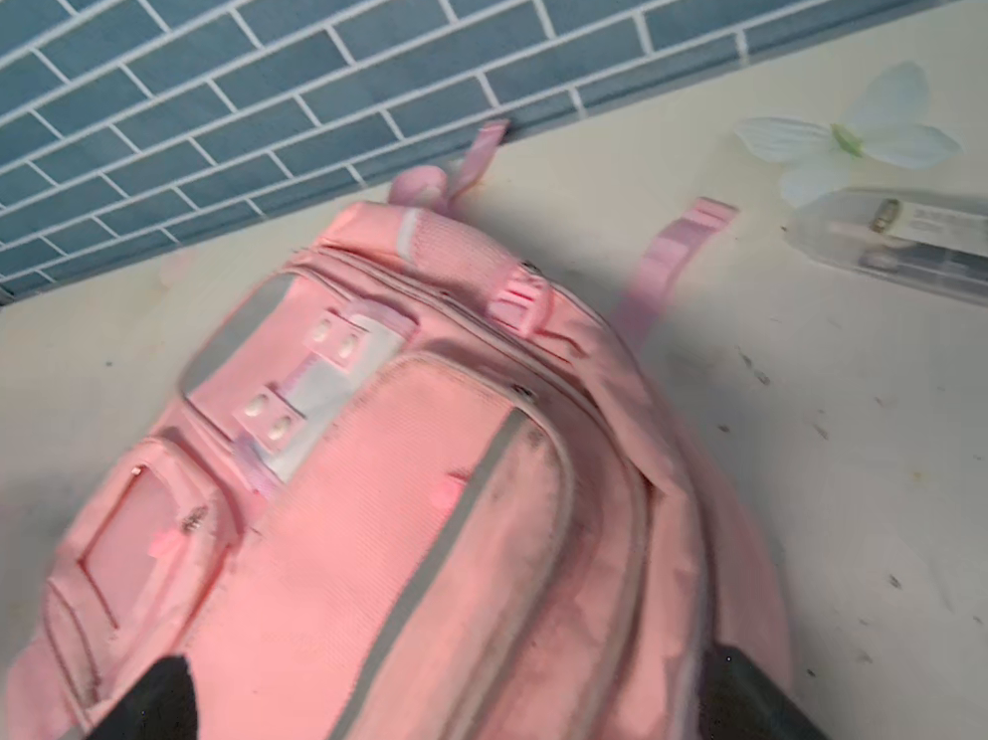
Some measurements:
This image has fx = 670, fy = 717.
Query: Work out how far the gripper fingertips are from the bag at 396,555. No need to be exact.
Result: 21 cm.
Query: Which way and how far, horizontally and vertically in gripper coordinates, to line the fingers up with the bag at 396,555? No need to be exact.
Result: Left: 1 cm; down: 14 cm.
